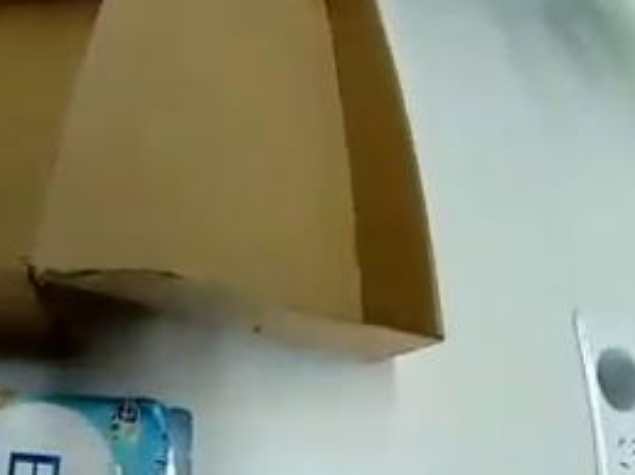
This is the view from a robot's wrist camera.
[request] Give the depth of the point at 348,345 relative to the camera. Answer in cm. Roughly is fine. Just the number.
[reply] 21
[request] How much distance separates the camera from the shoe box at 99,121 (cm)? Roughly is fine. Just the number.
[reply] 18
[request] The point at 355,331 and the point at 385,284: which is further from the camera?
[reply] point at 385,284
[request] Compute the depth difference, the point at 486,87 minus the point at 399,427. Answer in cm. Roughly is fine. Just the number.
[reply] 15
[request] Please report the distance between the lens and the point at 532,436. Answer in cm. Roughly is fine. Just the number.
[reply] 24
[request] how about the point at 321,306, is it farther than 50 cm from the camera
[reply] no
